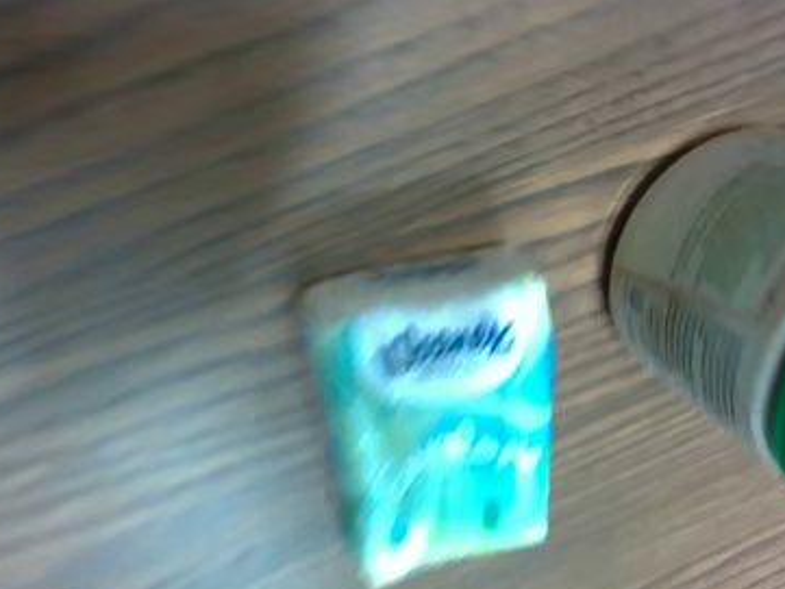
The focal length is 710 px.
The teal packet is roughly fifty millimetres across.
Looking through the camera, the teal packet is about one hundred forty-five millimetres away.
